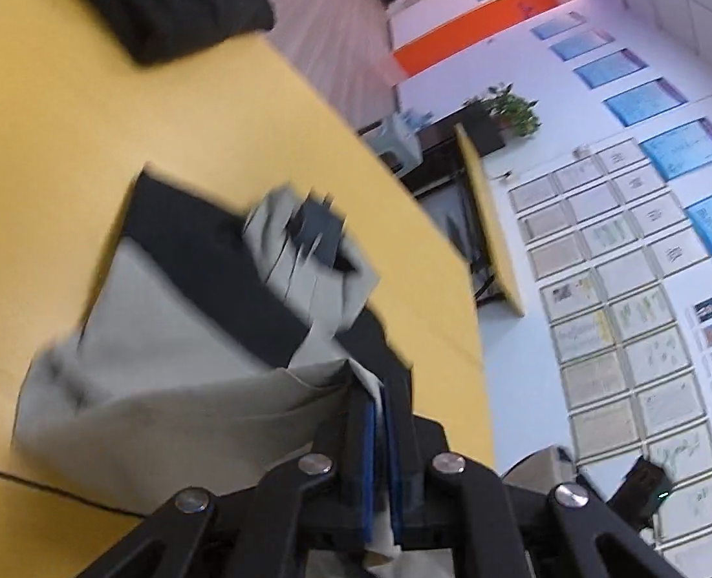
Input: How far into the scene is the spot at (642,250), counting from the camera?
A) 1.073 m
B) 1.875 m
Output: B
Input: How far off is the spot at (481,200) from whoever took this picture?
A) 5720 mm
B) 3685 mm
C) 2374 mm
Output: C
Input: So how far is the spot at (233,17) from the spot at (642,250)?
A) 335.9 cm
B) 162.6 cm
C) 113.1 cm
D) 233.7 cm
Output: D
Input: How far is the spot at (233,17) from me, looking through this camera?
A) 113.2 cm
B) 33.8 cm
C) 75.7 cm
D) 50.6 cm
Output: D
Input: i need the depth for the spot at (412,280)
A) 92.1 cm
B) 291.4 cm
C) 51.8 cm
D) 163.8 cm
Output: A
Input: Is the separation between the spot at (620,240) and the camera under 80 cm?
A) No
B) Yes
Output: A
